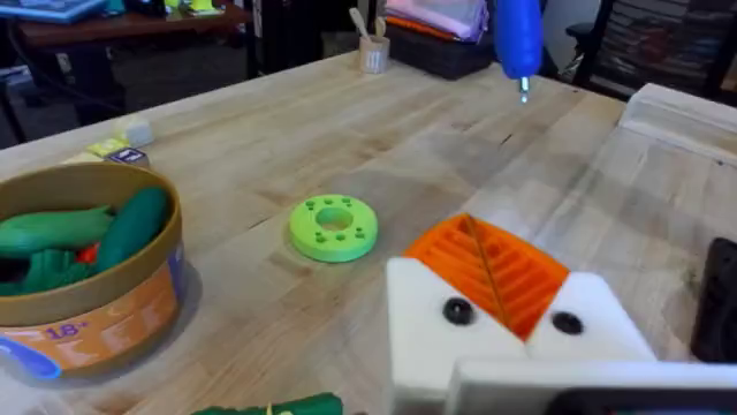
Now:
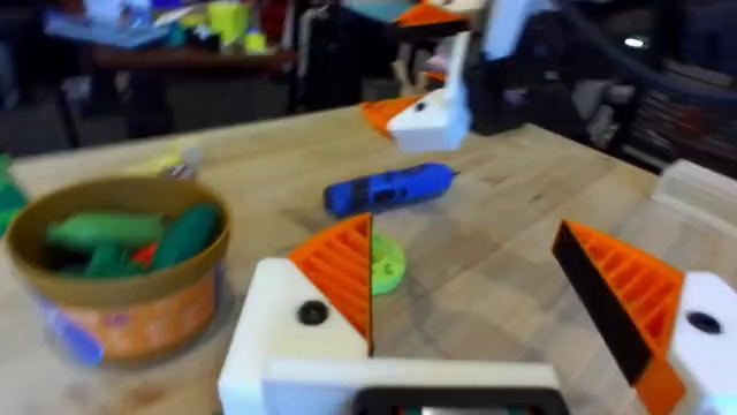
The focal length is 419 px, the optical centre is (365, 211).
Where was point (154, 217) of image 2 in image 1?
[98, 210]
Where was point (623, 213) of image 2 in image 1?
[594, 145]
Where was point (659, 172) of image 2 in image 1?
[627, 98]
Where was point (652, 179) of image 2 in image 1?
[620, 106]
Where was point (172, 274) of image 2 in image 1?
[117, 274]
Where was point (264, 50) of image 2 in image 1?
[213, 9]
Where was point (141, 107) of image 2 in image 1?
[86, 90]
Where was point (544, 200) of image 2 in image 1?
[514, 140]
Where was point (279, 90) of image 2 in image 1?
[236, 55]
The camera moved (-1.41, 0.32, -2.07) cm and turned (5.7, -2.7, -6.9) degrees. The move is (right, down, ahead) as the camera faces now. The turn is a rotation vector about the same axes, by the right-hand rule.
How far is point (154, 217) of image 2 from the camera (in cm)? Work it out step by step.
In image 1: (98, 210)
Lens distortion: small
With the camera's turn undone = (98, 210) rotated by (-5.7, 2.7, 6.9) degrees = (124, 221)
Disparity in x = 124 − 154 = -30 px
Pixels from centre = 124 − 365 = -241 px
Depth = (focal length × move right − pixels from centre × move ahead) ÷ disparity = (419 × (-1.41) − (-241) × (-2.07)) ÷ (-30) = (-590.79 − 498.87) ÷ (-30) = -1089.66 ÷ (-30) = 36.3 cm
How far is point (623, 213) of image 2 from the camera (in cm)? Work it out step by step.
In image 1: (594, 145)
Lens distortion: small
With the camera's turn undone = (594, 145) rotated by (-5.7, 2.7, 6.9) degrees = (622, 215)
Disparity in y = 215 − 213 = 2 px, too small to triangulate
Depth ≈ 68.4 cm
